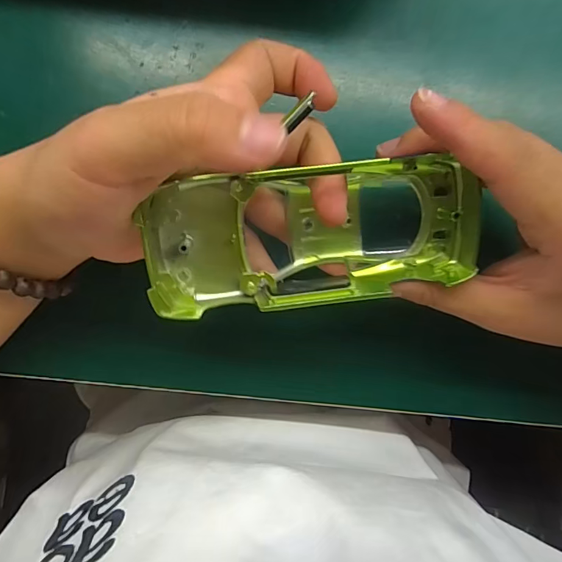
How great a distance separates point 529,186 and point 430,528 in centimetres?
16.1

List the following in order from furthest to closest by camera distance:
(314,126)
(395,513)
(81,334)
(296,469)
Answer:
1. (81,334)
2. (296,469)
3. (395,513)
4. (314,126)

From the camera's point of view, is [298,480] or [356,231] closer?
[356,231]

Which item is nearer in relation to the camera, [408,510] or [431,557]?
[431,557]

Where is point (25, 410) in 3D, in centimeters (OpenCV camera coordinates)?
(-58.4, 29.6, 94.7)

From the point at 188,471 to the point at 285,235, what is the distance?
0.132m

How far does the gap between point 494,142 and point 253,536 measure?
187 mm

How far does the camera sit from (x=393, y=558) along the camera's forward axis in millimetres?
178

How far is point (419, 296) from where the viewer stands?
18.5 centimetres

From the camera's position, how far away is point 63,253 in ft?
0.568

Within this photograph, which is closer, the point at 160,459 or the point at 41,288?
the point at 41,288

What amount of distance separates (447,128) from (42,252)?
6.31 inches

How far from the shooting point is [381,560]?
0.584 ft

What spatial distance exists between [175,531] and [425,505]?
0.126 meters

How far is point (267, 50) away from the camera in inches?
6.31

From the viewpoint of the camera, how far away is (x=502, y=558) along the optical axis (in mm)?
203

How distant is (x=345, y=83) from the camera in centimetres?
22.2

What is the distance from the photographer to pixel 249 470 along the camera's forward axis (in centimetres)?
21.5

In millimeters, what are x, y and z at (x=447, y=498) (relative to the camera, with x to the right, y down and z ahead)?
(96, 125, 238)

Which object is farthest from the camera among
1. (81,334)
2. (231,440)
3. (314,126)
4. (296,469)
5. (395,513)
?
(81,334)

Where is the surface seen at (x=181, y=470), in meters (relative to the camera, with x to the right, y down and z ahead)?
(-0.051, 0.098, 0.215)

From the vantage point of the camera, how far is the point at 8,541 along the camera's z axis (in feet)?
0.674

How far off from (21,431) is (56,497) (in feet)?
2.836
